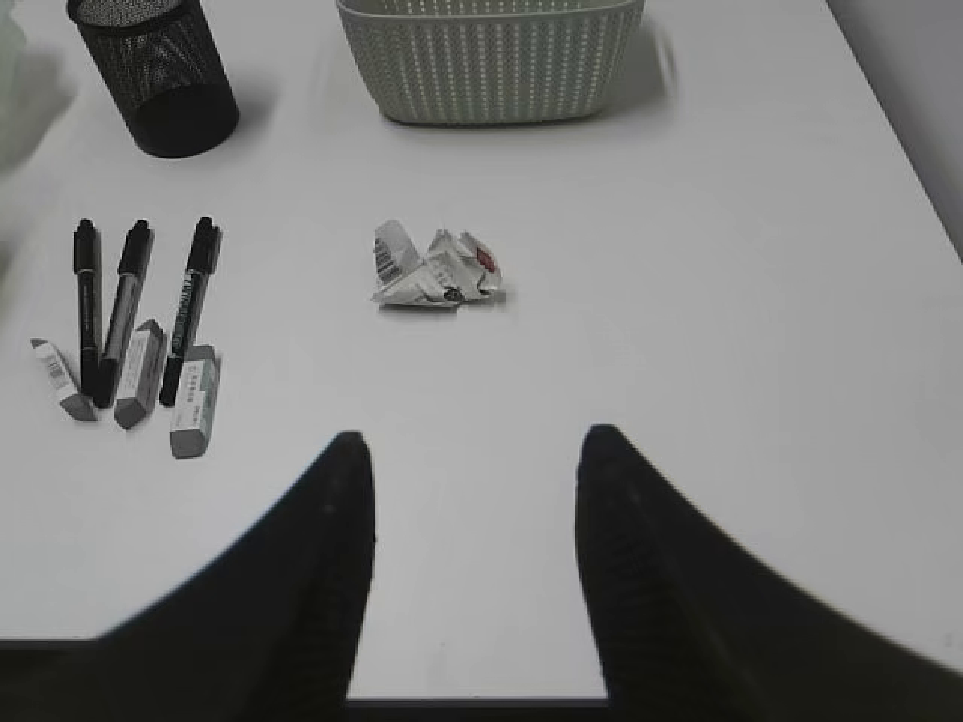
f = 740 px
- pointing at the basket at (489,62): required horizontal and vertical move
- Right: 1.5 cm, up: 3.6 cm.
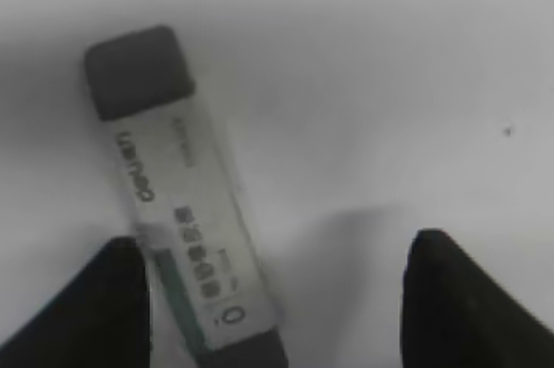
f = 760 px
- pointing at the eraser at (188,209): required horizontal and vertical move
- Left: 1.4 cm, up: 1.5 cm.
